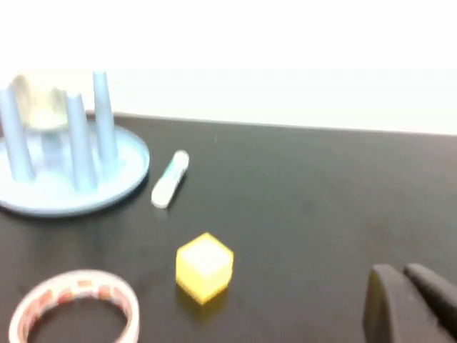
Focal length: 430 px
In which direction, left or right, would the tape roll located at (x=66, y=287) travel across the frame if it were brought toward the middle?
right
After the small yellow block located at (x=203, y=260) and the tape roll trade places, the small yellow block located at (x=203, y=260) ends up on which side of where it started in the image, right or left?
left
